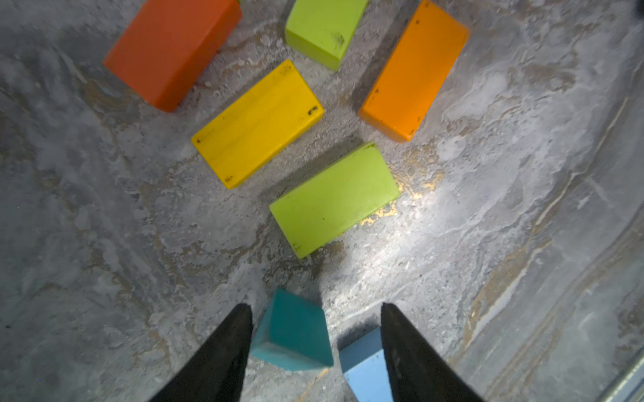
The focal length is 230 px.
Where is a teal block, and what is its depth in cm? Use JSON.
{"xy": [291, 344], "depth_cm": 9.6}
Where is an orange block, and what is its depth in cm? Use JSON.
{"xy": [432, 41], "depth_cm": 10.7}
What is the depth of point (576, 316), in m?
0.14
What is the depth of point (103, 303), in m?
0.12
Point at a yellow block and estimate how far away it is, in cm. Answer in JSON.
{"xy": [278, 109], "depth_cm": 10.6}
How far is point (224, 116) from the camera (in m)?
0.10
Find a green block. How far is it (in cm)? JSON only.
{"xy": [327, 204], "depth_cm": 11.1}
